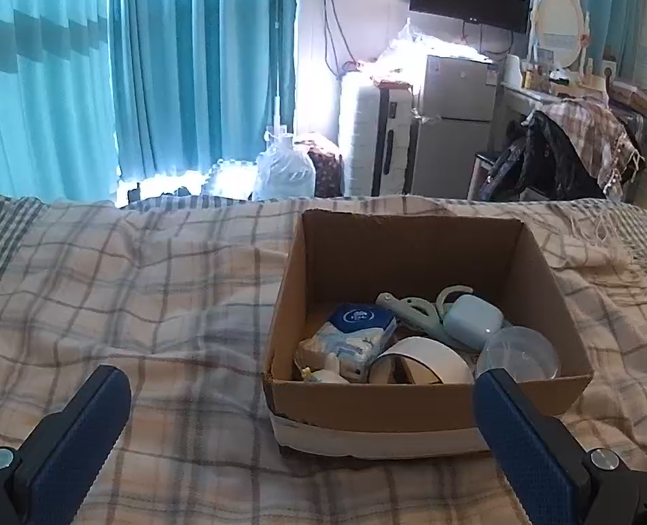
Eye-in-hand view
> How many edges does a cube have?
Twelve edges
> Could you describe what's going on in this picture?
An open cardboard box holding small household items sits on a plaid-covered bed, with two dark gripper fingers reaching in from the bottom corners. Behind the bed are bright blue curtains, a suitcase, a small fridge and a chair draped with clothes.
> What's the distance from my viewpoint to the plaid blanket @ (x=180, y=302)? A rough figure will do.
0.44 metres
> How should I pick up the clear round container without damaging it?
Grip it gently by its sides, since thin plastic can crack or dent if squeezed hard.
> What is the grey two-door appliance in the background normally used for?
Keeping food and drinks cold
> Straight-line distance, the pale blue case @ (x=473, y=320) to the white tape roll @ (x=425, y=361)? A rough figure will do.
0.08 metres
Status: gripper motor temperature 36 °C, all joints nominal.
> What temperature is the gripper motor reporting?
36 °C
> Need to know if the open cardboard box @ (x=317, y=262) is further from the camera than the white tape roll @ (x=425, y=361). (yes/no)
yes
